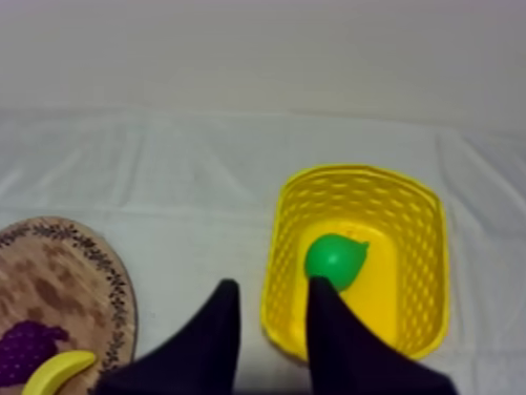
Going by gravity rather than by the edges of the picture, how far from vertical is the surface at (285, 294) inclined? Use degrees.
20
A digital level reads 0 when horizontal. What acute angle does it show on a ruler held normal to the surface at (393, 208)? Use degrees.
9
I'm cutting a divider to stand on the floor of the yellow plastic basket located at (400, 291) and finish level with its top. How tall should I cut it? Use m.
0.103
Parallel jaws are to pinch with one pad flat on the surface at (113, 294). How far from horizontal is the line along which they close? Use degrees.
83
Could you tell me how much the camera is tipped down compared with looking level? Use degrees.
59
